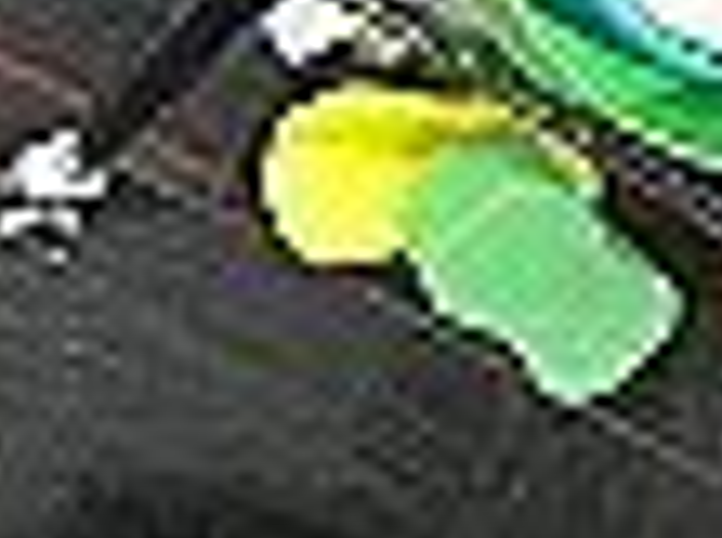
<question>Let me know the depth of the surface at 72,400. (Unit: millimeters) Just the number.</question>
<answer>930</answer>
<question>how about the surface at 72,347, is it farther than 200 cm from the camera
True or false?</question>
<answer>false</answer>
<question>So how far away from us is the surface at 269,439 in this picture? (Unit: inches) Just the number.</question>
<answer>38.8</answer>
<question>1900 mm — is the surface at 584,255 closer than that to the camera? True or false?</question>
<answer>true</answer>
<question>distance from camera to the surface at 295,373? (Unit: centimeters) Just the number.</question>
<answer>100.1</answer>
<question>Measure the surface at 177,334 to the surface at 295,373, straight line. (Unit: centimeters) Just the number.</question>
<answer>10.5</answer>
